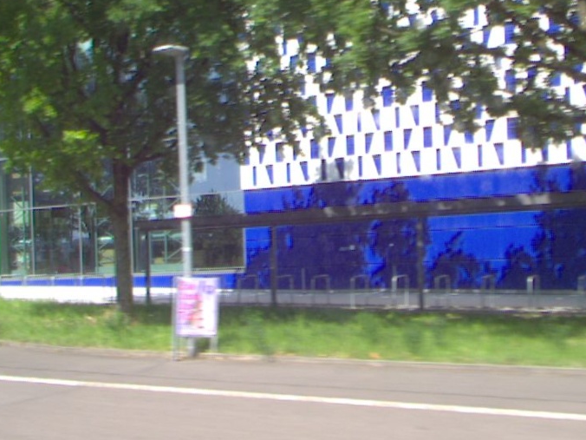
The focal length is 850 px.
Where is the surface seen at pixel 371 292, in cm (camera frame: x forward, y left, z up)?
(2982, -274, -247)

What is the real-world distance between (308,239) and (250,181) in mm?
3194

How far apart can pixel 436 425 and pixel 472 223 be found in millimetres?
21868

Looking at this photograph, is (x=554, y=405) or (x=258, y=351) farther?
(x=258, y=351)

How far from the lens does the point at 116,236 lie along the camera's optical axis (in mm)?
20639

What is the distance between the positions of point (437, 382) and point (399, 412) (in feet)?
6.61

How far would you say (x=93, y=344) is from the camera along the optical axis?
1448 cm

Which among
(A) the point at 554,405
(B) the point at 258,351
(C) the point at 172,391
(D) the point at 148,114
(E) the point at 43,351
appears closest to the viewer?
(A) the point at 554,405

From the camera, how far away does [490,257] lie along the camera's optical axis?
93.8ft

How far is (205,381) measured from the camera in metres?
10.7

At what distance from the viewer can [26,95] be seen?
15.8 metres

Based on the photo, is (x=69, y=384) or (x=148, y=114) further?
(x=148, y=114)

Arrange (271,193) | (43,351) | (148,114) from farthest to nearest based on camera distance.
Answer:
1. (271,193)
2. (148,114)
3. (43,351)

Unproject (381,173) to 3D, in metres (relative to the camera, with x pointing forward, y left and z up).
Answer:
(30.39, -3.14, 1.59)

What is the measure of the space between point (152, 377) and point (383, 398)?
3420mm

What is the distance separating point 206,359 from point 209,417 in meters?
4.48

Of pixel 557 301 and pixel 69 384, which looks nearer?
pixel 69 384

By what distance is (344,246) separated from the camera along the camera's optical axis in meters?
30.9

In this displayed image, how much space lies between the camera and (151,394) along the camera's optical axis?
972cm

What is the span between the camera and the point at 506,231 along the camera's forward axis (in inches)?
1119

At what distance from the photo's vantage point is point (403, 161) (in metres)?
29.9

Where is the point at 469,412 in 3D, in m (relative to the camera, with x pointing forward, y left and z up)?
(8.25, -1.72, -1.81)

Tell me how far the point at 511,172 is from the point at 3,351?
1892cm
